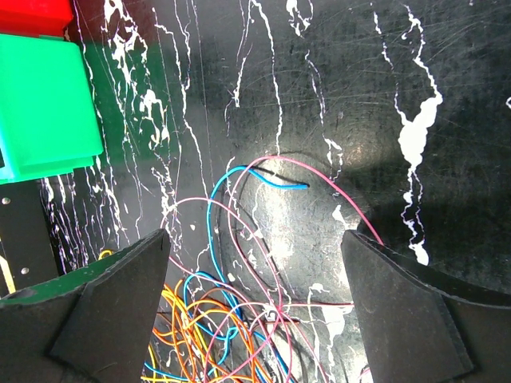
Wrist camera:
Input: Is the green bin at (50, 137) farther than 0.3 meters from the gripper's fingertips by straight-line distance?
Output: No.
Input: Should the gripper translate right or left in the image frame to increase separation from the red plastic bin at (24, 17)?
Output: right
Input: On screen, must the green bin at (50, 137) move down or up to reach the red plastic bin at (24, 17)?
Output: up
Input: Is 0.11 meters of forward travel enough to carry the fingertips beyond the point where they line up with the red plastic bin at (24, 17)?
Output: No.
